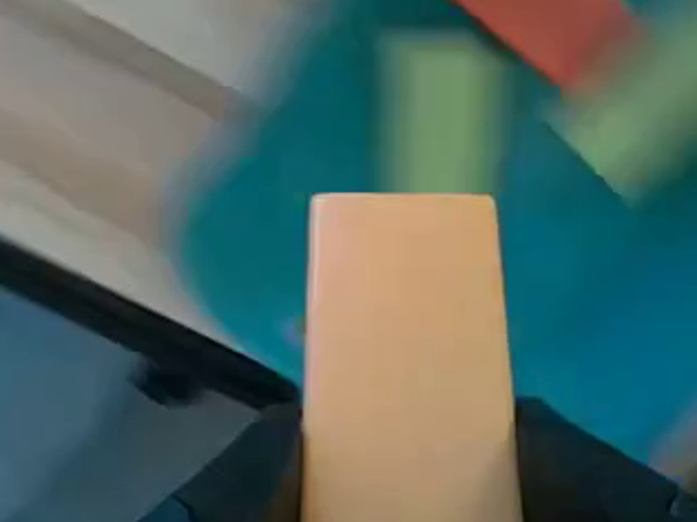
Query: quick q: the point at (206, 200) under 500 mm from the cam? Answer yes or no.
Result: yes
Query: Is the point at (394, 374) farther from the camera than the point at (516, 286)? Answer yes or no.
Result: no
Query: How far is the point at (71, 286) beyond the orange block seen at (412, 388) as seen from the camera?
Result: 189 mm
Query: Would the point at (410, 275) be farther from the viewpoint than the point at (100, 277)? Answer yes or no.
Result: no
